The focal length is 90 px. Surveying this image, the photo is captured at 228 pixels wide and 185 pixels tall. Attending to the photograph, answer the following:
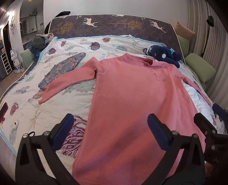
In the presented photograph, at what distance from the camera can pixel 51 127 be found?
169mm

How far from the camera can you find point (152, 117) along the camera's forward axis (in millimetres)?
96

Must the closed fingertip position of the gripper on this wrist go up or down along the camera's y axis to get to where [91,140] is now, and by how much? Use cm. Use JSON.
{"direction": "down", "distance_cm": 6.4}

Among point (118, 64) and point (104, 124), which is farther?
point (118, 64)

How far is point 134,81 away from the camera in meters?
0.30

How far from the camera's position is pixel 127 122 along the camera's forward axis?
0.18 meters

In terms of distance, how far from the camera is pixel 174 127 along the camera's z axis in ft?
0.54

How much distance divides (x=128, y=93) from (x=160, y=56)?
38.6 centimetres

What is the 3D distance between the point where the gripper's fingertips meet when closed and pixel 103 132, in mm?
64

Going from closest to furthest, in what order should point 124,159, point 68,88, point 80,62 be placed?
point 124,159, point 68,88, point 80,62

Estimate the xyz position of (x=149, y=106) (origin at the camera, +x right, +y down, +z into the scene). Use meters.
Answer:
(0.106, 0.042, 0.220)

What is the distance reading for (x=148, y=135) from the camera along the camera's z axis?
0.501ft

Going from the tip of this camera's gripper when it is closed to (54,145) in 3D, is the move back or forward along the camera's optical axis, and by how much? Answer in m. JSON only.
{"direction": "back", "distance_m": 0.076}

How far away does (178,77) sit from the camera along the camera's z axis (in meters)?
0.33

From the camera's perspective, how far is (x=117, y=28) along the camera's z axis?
903 mm

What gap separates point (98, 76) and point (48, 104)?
0.21m

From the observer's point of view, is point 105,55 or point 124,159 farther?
point 105,55

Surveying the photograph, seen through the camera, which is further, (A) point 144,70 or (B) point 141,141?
(A) point 144,70

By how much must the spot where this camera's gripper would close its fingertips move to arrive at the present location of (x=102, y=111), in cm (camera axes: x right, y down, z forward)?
(-1.9, 1.5, 7.5)

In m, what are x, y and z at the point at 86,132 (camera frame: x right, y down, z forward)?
(-0.050, 0.087, 0.164)

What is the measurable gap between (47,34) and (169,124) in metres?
1.49

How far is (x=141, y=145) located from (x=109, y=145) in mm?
63

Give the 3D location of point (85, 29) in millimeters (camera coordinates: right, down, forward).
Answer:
(-332, -812, 923)

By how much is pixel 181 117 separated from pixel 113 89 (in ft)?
0.75

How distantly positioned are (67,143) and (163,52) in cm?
60.7

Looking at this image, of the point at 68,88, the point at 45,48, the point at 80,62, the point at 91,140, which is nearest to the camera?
the point at 91,140

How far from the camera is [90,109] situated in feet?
0.68
